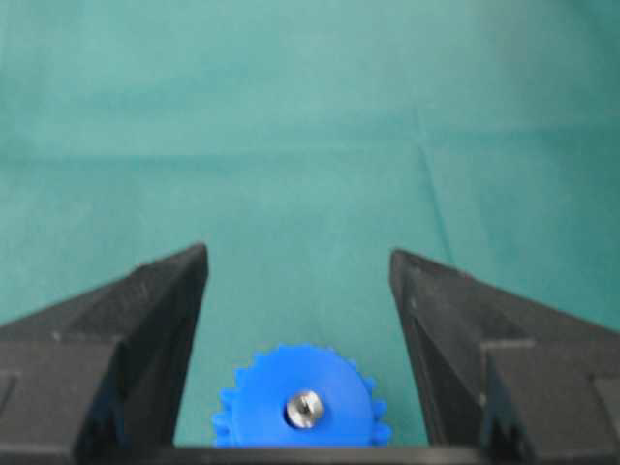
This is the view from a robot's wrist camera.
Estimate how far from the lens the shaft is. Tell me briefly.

Somewhere near 21.4 centimetres.

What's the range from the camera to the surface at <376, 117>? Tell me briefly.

That's 35.6 centimetres.

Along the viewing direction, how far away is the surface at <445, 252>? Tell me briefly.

Depth: 30.6 centimetres.

